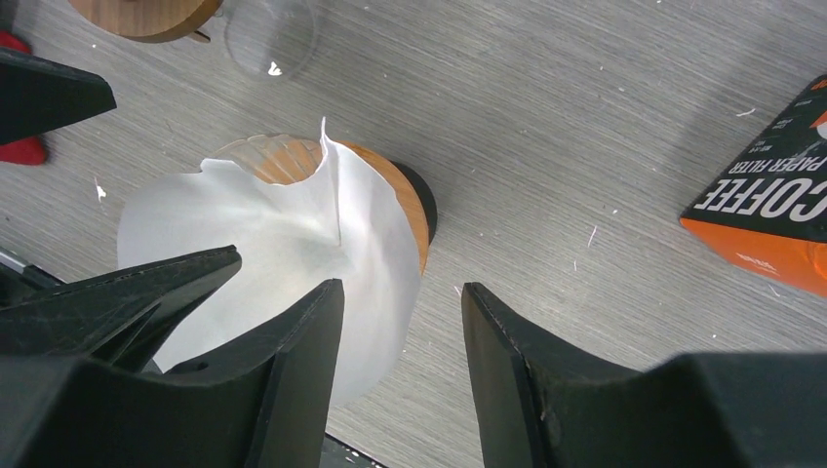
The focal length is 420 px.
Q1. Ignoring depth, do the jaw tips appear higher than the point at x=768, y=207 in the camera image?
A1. no

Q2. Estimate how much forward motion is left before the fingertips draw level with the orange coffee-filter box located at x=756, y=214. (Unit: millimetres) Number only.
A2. 83

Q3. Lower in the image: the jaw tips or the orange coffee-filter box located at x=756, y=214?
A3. the jaw tips

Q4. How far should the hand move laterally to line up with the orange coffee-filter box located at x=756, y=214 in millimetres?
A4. right: 205

